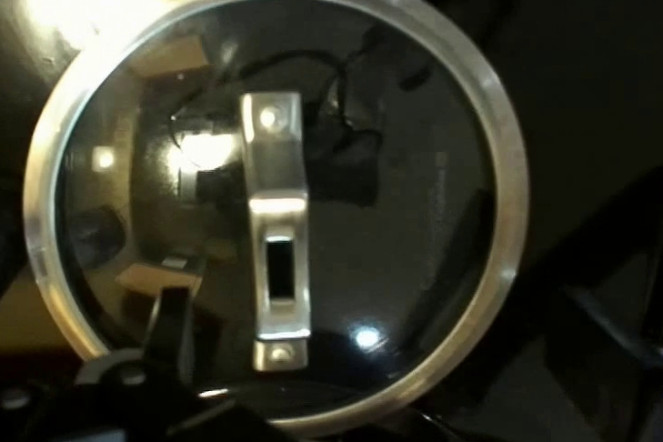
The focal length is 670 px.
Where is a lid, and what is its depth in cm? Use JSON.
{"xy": [276, 161], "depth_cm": 21.2}
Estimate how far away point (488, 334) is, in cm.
26.7
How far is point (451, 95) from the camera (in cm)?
22.5
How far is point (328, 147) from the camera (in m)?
0.23
